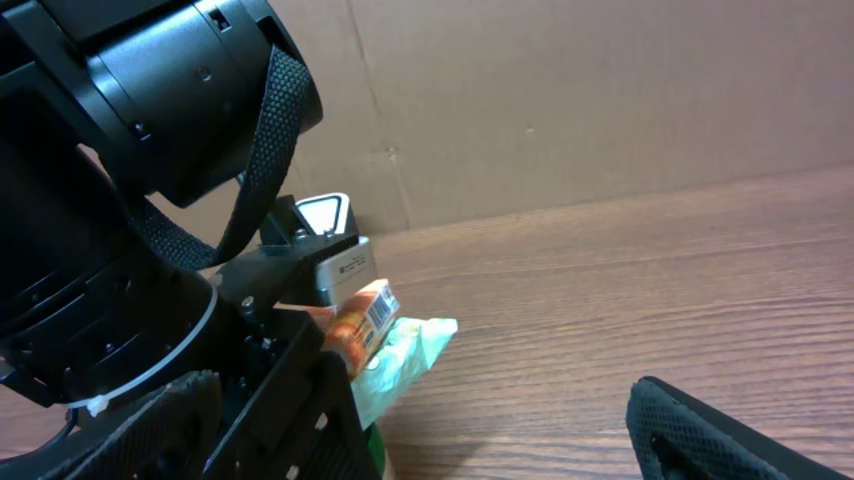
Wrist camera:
Q: how far the pale green packet near (416, 340) from gripper fingers
[A] 5 inches [B] 1 inch [C] 3 inches
A: [A] 5 inches
